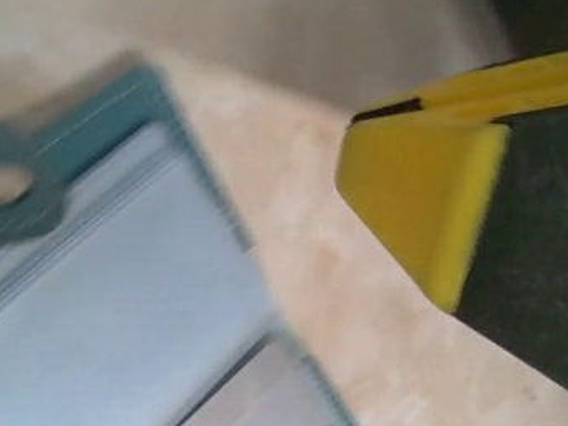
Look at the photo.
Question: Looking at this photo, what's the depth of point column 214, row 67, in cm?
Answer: Depth: 18.0 centimeters.

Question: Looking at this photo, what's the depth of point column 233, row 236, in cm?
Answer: Depth: 18.8 centimeters.

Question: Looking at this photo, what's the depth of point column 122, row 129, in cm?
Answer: Depth: 16.1 centimeters.

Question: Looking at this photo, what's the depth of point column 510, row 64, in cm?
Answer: Depth: 16.0 centimeters.

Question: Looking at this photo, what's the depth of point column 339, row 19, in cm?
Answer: Depth: 20.9 centimeters.

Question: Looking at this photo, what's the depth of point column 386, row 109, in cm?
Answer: Depth: 15.2 centimeters.

